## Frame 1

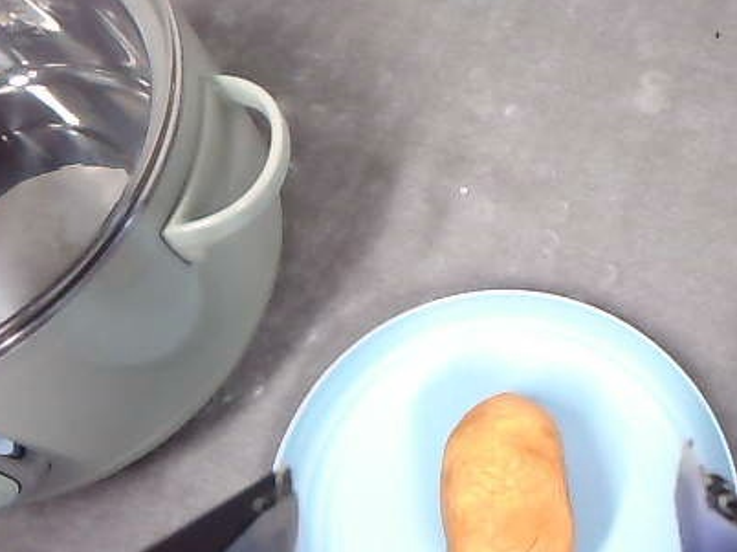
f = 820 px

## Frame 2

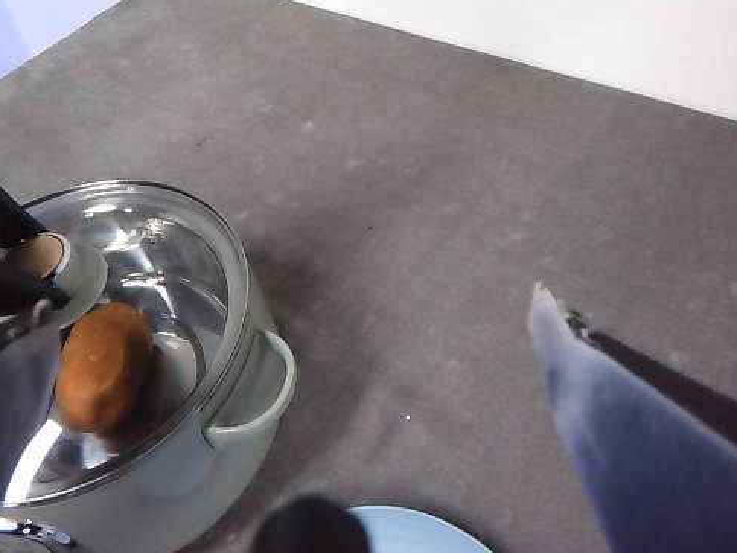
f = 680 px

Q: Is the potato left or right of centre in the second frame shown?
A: left
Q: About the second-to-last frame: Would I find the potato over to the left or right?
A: right
